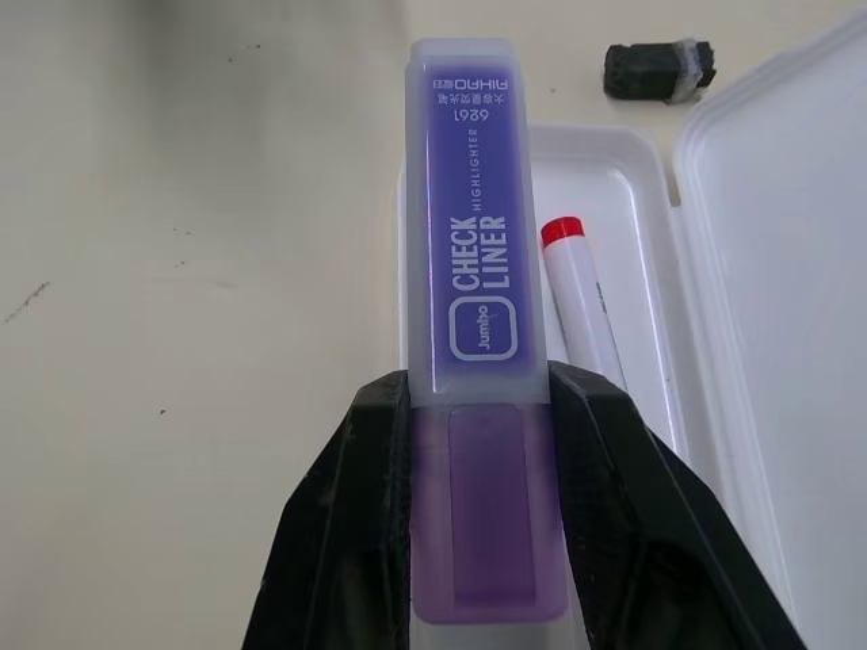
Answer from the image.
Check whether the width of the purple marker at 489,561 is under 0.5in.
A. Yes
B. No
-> B. No
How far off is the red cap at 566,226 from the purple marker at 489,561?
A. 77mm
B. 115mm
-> B. 115mm
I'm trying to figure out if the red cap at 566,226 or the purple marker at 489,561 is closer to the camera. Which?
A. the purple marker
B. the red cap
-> A. the purple marker
